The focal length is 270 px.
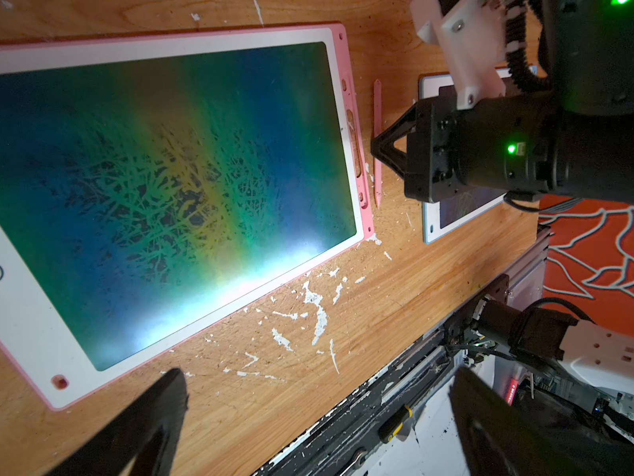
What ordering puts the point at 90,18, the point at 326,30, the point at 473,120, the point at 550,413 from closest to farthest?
1. the point at 90,18
2. the point at 473,120
3. the point at 326,30
4. the point at 550,413

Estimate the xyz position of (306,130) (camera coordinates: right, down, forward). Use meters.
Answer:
(-0.009, -0.087, 0.229)

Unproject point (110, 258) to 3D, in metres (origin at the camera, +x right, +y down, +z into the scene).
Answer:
(-0.134, 0.012, 0.173)

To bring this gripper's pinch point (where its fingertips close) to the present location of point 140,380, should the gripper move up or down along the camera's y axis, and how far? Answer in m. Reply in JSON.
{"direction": "down", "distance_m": 0.051}

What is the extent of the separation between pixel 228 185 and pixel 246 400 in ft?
0.62

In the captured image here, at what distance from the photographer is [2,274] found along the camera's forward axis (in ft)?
0.48

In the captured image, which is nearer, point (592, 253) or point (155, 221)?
point (155, 221)

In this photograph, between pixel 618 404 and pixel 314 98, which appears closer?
pixel 314 98

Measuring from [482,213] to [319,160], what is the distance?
1.054ft

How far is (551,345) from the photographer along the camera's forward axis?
14.79 inches

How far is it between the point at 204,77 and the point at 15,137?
10.6cm

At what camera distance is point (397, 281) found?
13.58 inches

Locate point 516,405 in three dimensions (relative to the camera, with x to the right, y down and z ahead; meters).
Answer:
(0.518, 0.407, 0.701)

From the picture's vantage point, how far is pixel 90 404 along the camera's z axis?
18.7 cm

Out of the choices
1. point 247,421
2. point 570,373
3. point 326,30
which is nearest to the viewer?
point 326,30

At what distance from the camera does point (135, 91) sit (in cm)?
16.1

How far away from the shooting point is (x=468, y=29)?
175 millimetres

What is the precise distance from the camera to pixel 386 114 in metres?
0.28

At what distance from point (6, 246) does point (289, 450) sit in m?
0.30

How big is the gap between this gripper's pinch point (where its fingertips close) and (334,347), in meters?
0.22

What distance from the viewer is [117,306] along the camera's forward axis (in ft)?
0.59

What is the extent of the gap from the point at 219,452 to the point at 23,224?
0.762 ft

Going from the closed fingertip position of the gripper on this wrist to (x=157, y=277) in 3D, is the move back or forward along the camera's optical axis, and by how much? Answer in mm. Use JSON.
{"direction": "forward", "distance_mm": 94}

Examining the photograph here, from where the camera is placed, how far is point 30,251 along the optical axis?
0.15 meters

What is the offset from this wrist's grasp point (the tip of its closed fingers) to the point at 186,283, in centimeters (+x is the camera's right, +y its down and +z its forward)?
(-9.8, -1.7, 10.5)

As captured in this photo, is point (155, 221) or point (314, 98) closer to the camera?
point (155, 221)

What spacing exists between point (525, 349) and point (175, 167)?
50.5cm
